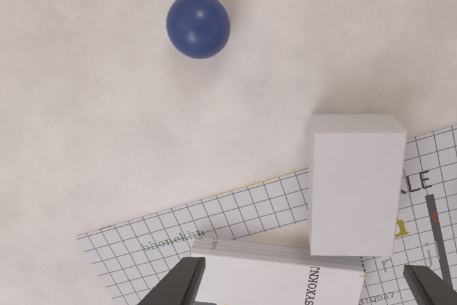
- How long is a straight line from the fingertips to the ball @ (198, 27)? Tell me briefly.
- From the fingertips, the distance to the ball @ (198, 27) comes to 14.8 cm.
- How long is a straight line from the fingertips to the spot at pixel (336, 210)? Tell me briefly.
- From the fingertips, the distance to the spot at pixel (336, 210) comes to 11.8 cm.
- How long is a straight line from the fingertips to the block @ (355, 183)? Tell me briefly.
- From the fingertips, the distance to the block @ (355, 183) comes to 11.6 cm.
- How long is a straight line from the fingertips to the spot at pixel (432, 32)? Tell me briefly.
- From the fingertips, the distance to the spot at pixel (432, 32) comes to 19.1 cm.
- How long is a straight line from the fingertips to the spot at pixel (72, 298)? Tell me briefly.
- From the fingertips, the distance to the spot at pixel (72, 298) comes to 29.7 cm.
